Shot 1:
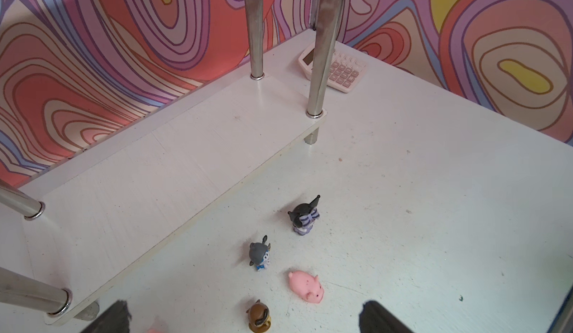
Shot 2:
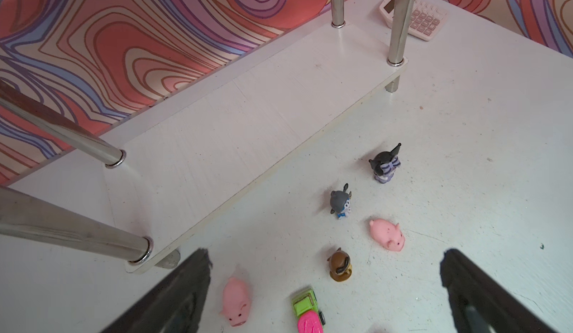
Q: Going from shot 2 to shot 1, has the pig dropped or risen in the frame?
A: dropped
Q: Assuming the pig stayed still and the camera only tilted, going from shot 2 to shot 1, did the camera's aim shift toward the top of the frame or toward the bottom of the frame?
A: toward the top of the frame
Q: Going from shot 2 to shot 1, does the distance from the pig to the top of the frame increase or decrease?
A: increase
